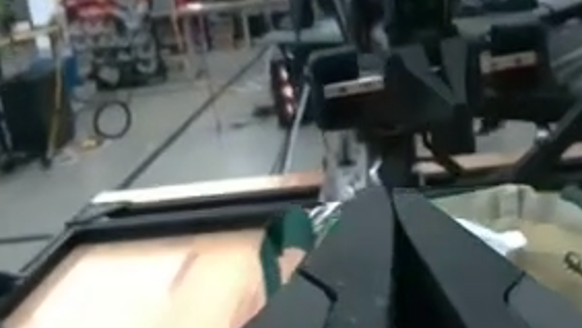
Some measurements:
Q: How much distance separates the camera from pixel (139, 157)?
A: 4.31 metres
Q: Length of the straight line joining pixel (60, 106) and pixel (356, 149)?
A: 4.47 metres
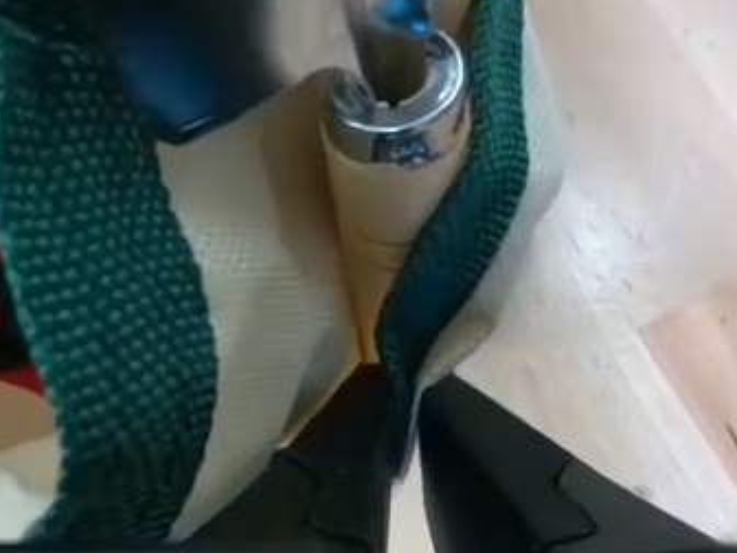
Q: How much distance separates the camera from pixel (659, 286)?
A: 0.17 metres
Q: Length of the straight line joining pixel (567, 350) and pixel (452, 510)?
A: 0.10 metres
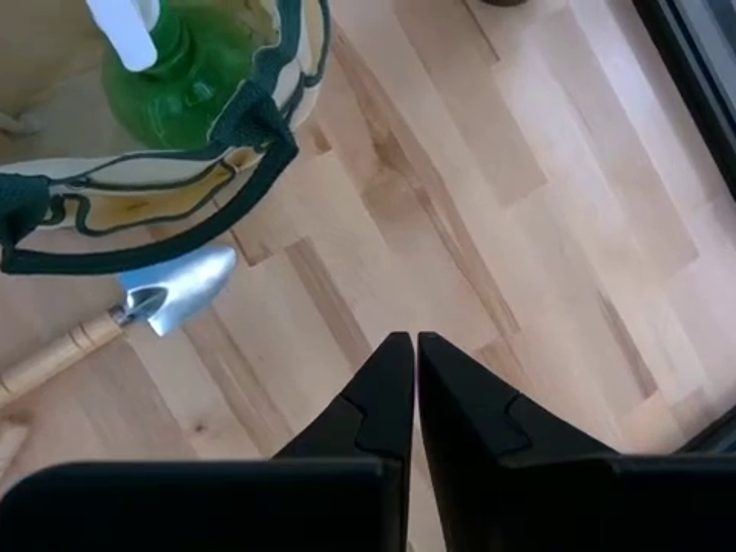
Q: How much distance separates the camera from pixel (500, 335)?
A: 0.36 metres
Q: Length of the straight line joining pixel (578, 55) and pixel (385, 92)?
A: 0.16 metres
